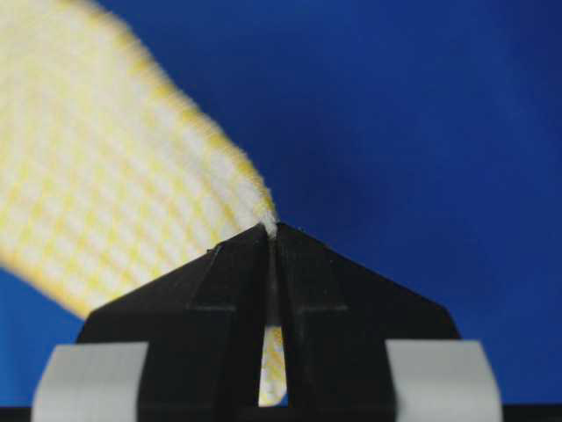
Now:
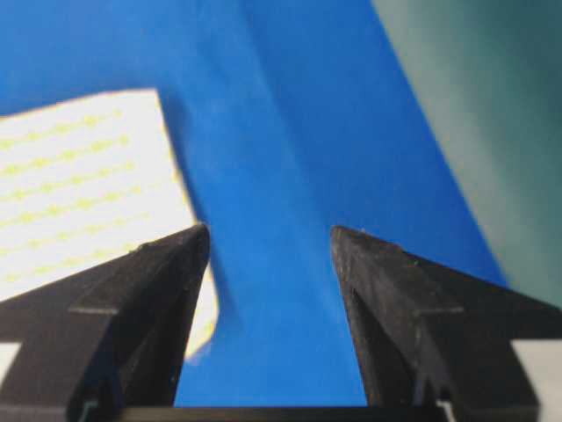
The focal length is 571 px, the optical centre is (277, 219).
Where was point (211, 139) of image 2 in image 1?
out of view
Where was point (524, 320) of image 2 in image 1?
on the gripper
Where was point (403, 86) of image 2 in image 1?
out of view
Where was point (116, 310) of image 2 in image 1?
on the gripper
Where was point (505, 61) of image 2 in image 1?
out of view
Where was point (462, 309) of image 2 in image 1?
on the gripper
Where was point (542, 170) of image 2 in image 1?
out of view
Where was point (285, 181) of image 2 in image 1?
out of view
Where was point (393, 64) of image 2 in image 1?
out of view
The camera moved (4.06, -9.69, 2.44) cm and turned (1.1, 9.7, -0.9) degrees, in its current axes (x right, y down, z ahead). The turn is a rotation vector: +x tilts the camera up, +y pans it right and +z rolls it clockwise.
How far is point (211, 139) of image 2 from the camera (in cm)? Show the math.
Match in image 1: out of view, so can't triangulate
Depth ≈ 30.6 cm
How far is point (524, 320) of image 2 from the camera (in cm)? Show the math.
Match in image 1: it moves with the camera, so can't triangulate
Depth ≈ 8.5 cm
